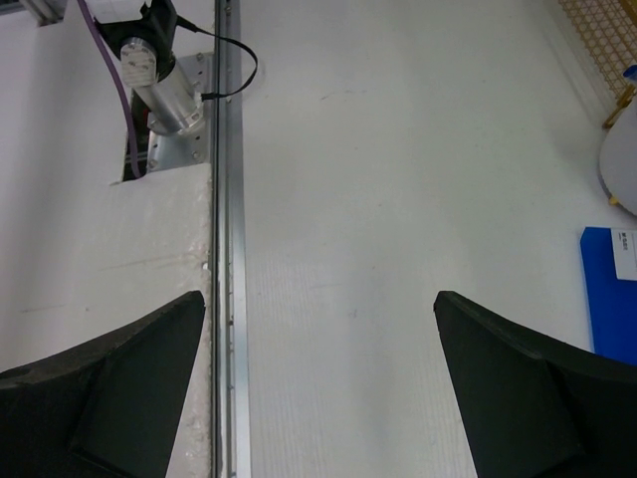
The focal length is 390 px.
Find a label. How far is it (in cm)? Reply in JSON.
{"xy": [620, 234], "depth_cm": 38.5}
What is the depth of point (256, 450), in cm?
36.9
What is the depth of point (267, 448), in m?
0.369
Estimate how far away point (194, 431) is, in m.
0.378
